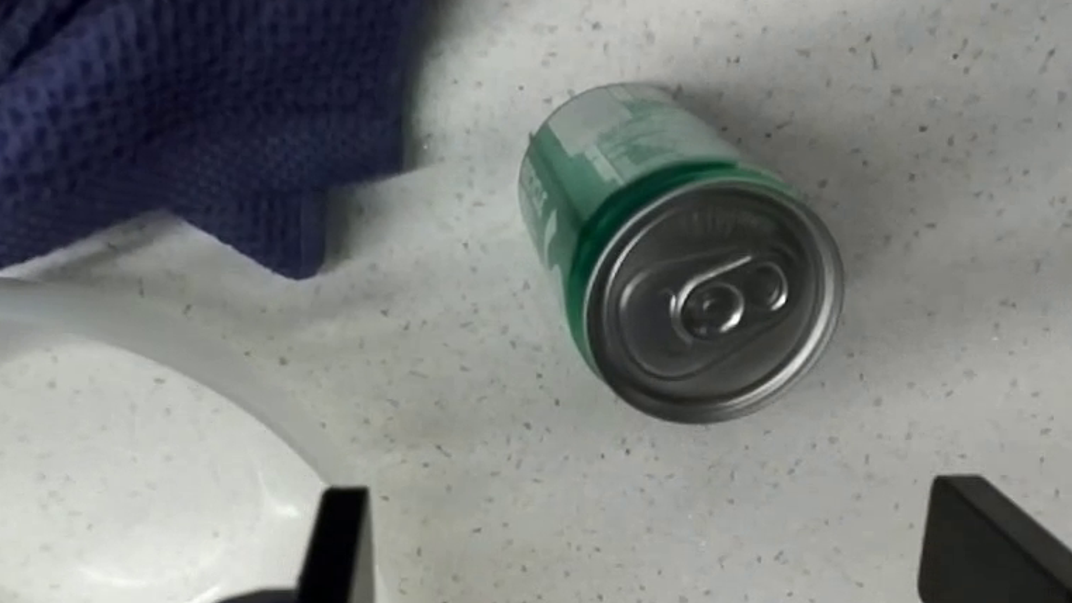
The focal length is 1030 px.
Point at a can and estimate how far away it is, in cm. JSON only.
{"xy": [687, 248], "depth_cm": 20.2}
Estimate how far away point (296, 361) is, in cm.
32.4
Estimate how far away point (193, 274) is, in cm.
30.9
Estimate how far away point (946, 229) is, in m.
0.319
